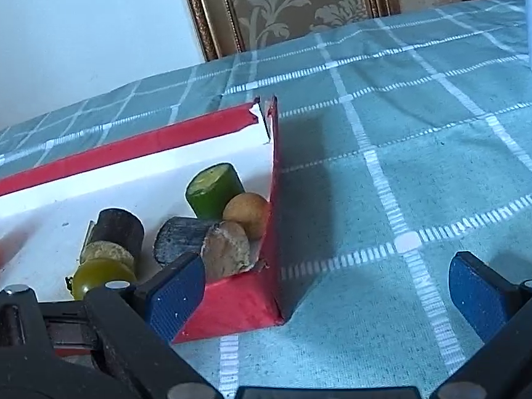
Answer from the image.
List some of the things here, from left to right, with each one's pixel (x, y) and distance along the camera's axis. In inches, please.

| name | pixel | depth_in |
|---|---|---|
| green round fruit | [90, 274] | 8.0 |
| green cucumber piece | [208, 194] | 9.7 |
| brown round fruit | [251, 210] | 9.4 |

